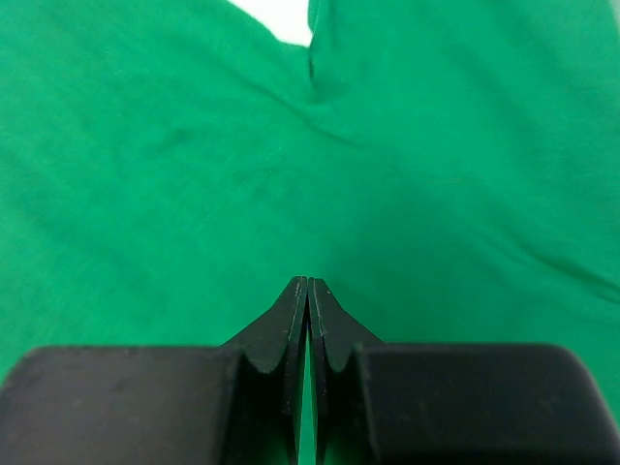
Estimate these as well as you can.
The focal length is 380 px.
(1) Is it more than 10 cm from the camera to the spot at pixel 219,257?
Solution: yes
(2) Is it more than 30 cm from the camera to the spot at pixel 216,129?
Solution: no
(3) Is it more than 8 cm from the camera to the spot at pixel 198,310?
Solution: yes
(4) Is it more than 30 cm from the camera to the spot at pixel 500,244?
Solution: no
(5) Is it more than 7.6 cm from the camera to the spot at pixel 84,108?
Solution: yes
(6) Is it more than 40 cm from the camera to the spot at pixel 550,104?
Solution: no
